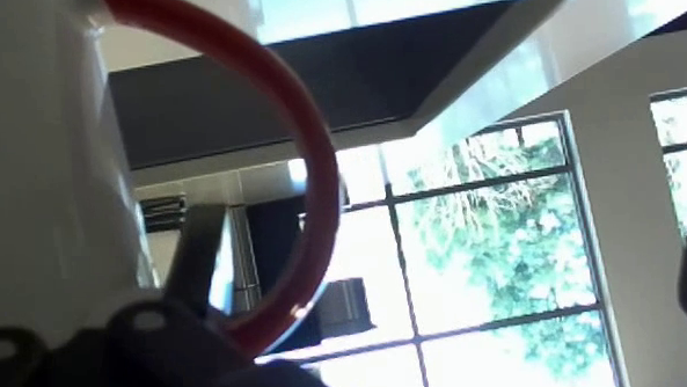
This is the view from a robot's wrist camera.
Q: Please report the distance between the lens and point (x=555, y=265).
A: 452 cm
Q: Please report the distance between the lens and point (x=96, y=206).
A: 14 cm
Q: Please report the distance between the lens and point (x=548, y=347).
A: 452 cm
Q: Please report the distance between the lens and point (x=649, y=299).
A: 445 cm
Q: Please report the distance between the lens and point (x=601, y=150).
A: 448 cm
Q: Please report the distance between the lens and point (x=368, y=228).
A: 451 cm
